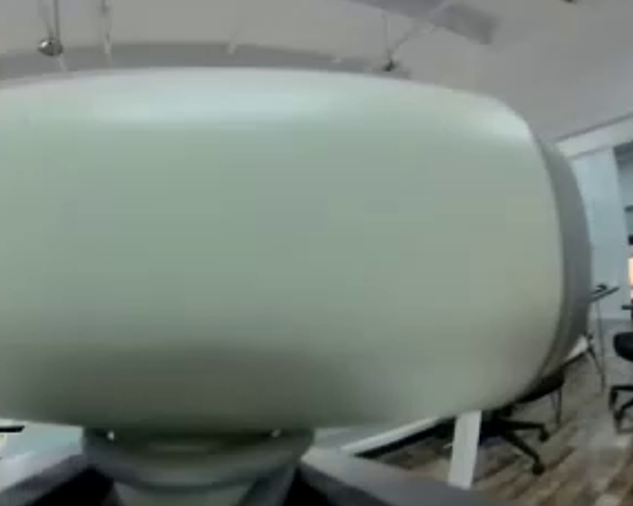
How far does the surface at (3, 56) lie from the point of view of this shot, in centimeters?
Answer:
about 229 cm
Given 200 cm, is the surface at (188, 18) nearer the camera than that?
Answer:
no
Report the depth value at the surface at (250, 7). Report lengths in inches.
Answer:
about 120 in
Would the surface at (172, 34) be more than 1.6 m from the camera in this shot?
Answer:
yes
